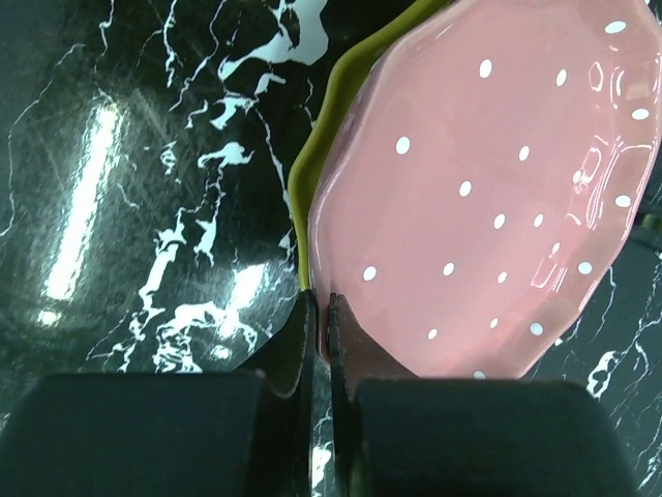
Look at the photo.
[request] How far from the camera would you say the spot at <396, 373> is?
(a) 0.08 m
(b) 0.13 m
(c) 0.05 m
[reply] a
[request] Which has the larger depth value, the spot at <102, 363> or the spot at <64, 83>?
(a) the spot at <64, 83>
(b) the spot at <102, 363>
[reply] b
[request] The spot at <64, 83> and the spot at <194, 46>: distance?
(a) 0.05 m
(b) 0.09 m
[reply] a
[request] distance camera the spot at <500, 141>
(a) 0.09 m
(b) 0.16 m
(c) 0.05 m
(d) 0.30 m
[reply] b
